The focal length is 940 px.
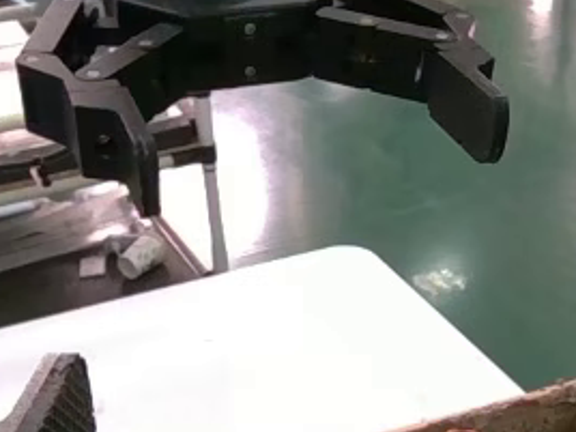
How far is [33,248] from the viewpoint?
82.53 inches

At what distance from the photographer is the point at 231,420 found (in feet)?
3.309

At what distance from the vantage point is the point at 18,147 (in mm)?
1529

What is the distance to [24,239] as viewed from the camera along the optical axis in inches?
84.23
